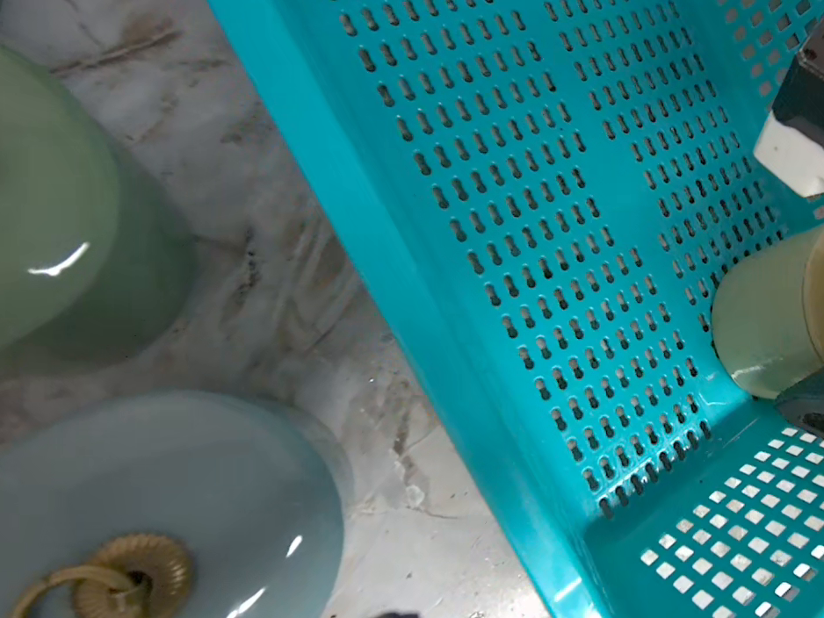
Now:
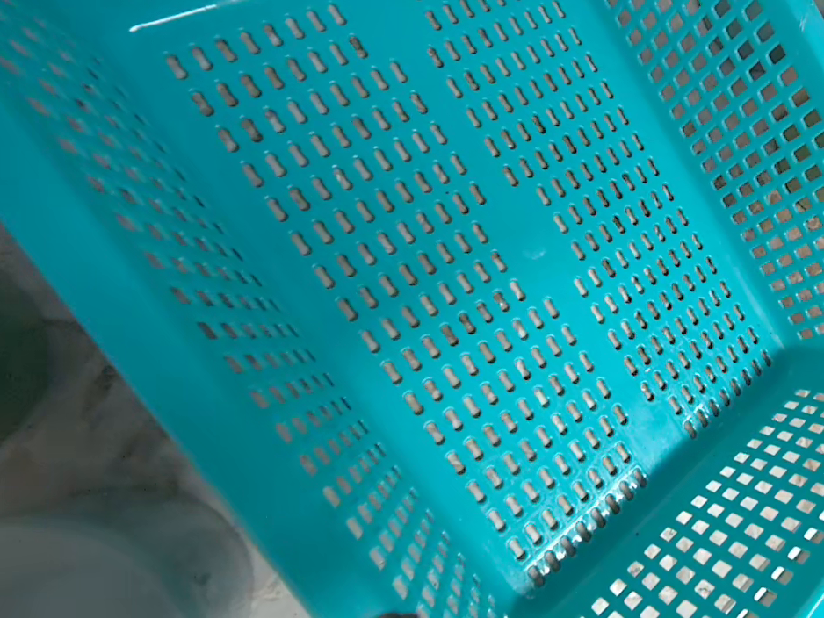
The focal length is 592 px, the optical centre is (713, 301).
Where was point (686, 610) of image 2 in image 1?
[755, 548]
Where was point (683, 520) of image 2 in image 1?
[748, 472]
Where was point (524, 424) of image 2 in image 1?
[605, 362]
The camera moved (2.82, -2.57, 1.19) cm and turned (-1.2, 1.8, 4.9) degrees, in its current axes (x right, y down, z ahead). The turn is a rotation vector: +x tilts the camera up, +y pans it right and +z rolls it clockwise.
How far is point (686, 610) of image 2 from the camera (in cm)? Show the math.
Same point in image 1: (755, 548)
Lens distortion: small, but non-square pixels can throw off triangulation
Depth ~ 23.5 cm
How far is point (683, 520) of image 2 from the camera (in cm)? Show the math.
Same point in image 1: (748, 472)
Lens distortion: small, but non-square pixels can throw off triangulation
Depth ~ 27.9 cm
